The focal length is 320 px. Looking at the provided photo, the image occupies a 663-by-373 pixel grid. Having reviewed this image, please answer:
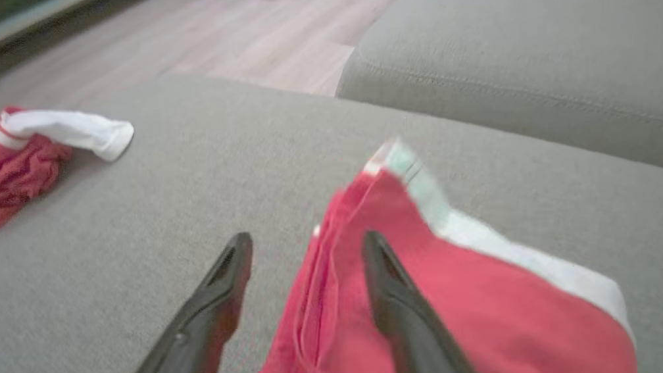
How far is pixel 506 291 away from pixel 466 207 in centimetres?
9.5

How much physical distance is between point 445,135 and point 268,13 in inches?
61.09

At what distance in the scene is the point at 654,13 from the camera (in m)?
0.466

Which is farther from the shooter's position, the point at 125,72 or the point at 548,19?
the point at 125,72

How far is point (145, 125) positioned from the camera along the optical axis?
35.1 cm

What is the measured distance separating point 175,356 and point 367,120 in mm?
294

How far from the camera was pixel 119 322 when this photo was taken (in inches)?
7.41

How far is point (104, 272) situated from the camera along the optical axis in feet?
0.705

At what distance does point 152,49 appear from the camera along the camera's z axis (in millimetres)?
1438

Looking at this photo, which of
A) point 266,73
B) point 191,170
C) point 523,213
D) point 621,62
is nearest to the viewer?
point 523,213

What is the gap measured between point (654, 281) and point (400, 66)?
0.368 meters

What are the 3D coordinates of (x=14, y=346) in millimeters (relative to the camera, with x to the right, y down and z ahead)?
(-211, 106, 183)

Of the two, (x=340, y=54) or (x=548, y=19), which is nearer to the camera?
(x=548, y=19)

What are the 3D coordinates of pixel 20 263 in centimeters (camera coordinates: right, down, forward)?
(-24.9, 6.1, 22.8)

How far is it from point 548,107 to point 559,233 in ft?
0.822

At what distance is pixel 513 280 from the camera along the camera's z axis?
150 millimetres

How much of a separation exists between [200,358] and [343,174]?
0.209 meters

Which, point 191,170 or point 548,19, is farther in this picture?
point 548,19

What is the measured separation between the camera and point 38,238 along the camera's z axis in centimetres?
24.4

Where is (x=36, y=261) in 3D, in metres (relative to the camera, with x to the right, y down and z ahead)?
(-0.233, 0.058, 0.227)

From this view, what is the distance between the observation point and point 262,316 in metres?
0.184

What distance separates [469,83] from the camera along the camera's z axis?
436mm

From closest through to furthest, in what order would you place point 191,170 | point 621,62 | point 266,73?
point 191,170, point 621,62, point 266,73
